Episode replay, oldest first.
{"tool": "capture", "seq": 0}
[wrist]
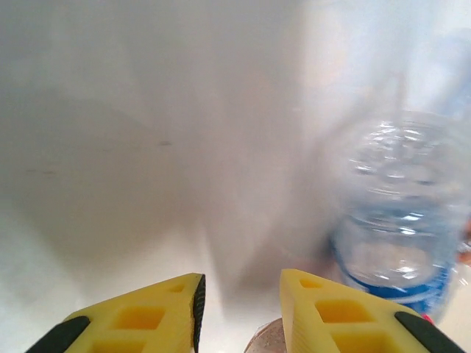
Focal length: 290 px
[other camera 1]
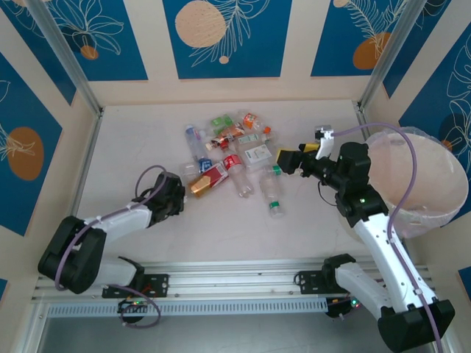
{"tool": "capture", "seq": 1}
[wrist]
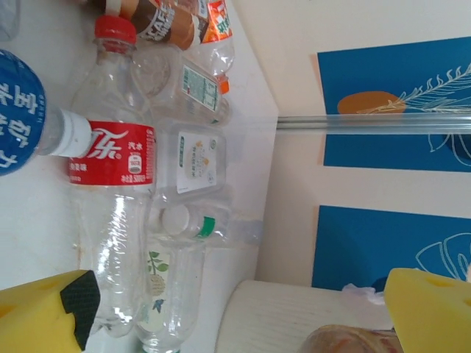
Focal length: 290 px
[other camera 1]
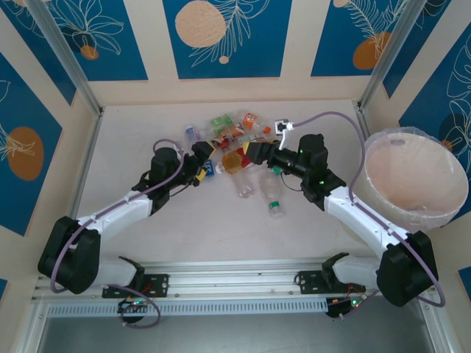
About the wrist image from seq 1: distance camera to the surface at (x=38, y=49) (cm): 20
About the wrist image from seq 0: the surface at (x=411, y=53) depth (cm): 16
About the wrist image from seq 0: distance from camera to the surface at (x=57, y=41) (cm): 6
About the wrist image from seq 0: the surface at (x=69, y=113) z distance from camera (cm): 7
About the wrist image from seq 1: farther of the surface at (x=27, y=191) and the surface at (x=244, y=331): surface at (x=244, y=331)
